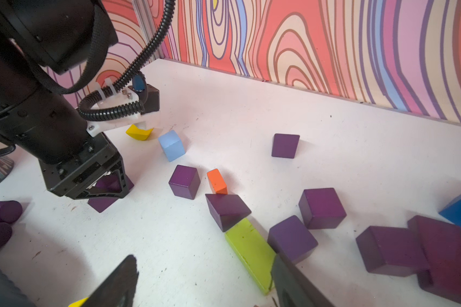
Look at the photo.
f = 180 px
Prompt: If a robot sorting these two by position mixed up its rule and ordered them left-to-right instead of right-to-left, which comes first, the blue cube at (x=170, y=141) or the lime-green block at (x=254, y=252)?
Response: the blue cube

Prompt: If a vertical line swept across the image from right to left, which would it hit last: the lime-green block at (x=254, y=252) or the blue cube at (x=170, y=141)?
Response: the blue cube

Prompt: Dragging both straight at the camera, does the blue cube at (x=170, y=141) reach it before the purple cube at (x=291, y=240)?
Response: no

